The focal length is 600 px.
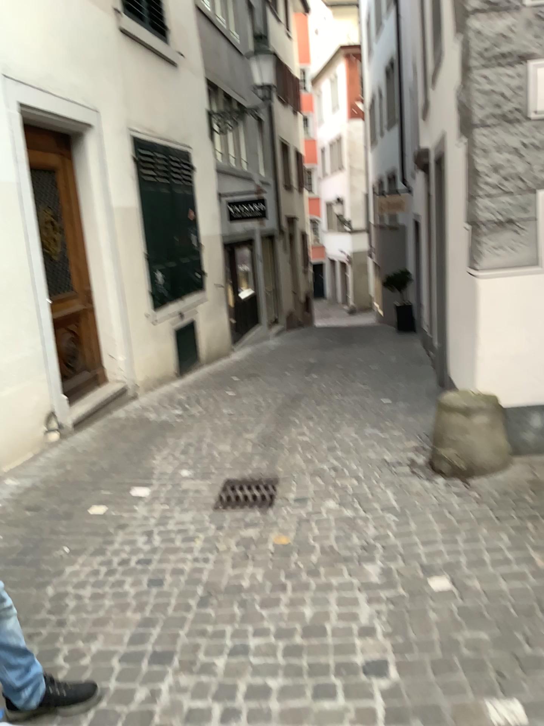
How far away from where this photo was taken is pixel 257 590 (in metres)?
2.71

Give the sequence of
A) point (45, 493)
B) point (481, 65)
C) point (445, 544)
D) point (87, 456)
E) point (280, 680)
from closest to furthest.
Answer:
point (280, 680), point (445, 544), point (481, 65), point (45, 493), point (87, 456)

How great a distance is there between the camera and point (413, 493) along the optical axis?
3.55 meters

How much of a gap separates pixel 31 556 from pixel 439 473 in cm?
242

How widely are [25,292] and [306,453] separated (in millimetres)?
2522

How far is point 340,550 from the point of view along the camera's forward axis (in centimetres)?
298

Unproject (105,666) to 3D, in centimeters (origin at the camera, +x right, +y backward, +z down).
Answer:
(-64, -228, 115)

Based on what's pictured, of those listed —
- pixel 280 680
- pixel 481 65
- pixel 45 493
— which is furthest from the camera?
pixel 45 493

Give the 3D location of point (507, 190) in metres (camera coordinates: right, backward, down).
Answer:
(1.36, -3.51, -1.00)

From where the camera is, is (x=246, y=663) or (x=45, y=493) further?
(x=45, y=493)

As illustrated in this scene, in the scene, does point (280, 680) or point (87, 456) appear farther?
point (87, 456)

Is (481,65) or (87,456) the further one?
(87,456)

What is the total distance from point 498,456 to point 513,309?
0.90 meters

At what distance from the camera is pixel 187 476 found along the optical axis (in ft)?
13.9

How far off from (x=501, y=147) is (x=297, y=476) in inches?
94.0

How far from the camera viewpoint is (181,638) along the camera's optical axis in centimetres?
241

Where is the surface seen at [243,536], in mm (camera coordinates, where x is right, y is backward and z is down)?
(-159, -3258, 947)

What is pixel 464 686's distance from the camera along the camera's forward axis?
1.99 m

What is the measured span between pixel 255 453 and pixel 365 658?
98.0 inches

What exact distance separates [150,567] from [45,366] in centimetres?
250

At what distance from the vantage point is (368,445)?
450 cm

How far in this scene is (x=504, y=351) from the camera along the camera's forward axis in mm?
3691

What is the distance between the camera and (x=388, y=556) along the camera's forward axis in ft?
9.39
